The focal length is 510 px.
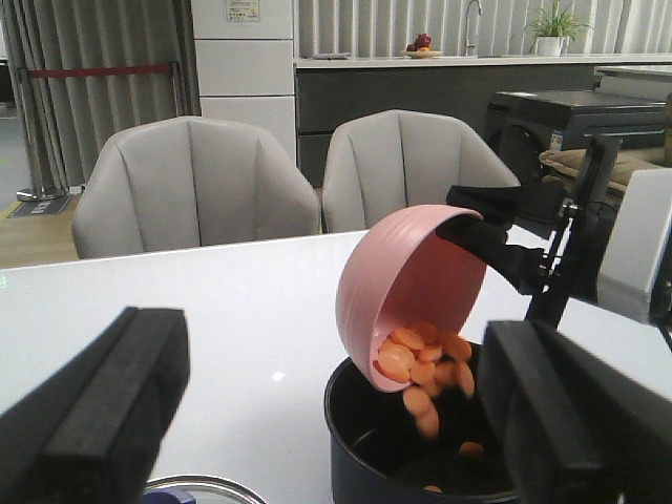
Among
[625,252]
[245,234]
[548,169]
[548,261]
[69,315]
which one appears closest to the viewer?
[625,252]

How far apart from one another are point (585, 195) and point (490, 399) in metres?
0.264

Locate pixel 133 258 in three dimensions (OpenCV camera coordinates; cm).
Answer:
(-32.4, 4.8, 82.6)

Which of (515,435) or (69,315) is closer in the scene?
(515,435)

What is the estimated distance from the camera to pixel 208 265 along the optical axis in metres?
0.809

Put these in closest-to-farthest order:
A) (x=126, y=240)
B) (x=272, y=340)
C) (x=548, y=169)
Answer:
(x=272, y=340)
(x=126, y=240)
(x=548, y=169)

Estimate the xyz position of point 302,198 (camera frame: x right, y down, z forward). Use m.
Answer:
(-0.074, -0.064, 1.110)

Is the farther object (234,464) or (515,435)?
(234,464)

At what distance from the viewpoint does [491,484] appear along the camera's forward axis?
1.332 feet

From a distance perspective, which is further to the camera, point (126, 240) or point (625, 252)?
point (126, 240)

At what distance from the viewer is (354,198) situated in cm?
119.2

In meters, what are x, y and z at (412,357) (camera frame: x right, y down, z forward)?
(0.053, 0.091, 0.364)

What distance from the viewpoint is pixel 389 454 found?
17.21 inches

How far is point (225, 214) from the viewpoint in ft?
3.790

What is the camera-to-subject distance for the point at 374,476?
0.311m

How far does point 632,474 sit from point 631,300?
0.706 ft

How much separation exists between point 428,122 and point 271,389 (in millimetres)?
927

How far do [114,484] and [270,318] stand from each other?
1.947 ft

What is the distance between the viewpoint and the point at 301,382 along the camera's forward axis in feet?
1.753

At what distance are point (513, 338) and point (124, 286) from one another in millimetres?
727

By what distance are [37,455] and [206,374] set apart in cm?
50.9

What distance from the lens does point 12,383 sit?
0.534 m

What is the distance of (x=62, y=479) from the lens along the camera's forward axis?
0.067 meters
